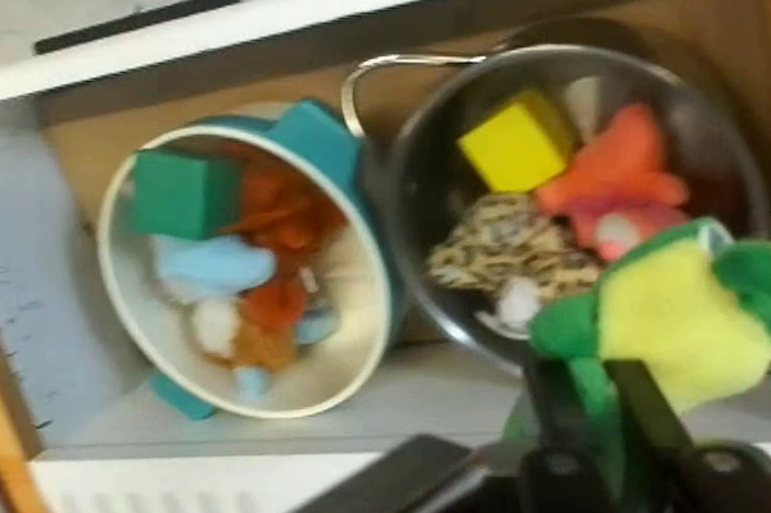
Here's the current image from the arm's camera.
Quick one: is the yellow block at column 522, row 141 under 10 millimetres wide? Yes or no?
No.
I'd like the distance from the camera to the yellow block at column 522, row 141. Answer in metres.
Approximately 0.343 metres.
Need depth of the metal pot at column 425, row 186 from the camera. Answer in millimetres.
346 millimetres or so.
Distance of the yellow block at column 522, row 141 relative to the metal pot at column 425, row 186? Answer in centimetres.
About 3.9 centimetres, straight-line.
